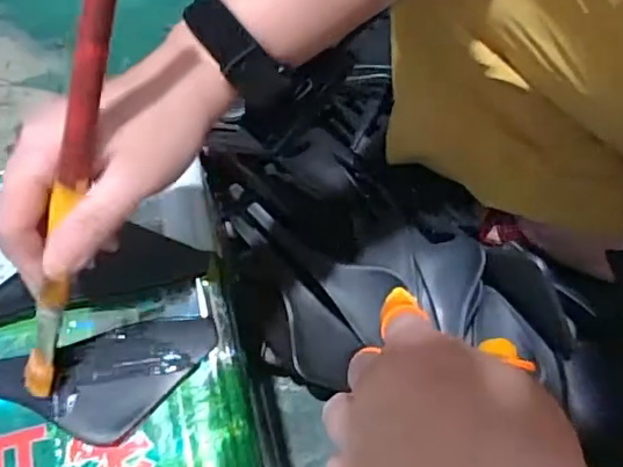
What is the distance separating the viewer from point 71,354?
39.3cm

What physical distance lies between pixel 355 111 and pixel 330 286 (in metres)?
0.186

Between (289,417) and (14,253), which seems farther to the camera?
(289,417)

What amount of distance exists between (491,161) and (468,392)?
330 millimetres

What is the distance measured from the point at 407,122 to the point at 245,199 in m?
0.176

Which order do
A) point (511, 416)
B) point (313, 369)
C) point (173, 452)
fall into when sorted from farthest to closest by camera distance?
point (313, 369), point (173, 452), point (511, 416)

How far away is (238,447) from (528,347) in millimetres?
313

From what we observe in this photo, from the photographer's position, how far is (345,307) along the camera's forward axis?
576 millimetres

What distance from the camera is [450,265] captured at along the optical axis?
0.597 m

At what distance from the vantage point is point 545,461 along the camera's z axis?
7.41 inches

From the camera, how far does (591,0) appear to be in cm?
34.3

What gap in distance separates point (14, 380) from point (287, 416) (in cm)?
29.1

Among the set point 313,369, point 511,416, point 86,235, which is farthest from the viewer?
point 313,369

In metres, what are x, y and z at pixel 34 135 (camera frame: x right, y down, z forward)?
(-0.127, -0.045, 0.295)

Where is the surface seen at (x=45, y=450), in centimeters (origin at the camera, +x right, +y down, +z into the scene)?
(-15.5, 12.6, 39.1)

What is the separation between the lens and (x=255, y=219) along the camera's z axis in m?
0.610

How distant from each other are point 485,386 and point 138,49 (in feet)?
2.331

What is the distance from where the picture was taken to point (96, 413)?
38.7 cm

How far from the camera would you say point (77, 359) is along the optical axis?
0.392m

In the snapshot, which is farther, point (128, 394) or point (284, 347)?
point (284, 347)

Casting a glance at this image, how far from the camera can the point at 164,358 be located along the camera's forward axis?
39.7 centimetres

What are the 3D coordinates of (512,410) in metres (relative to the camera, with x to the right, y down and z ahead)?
(0.063, 0.055, 0.205)

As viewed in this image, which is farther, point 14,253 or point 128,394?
point 128,394
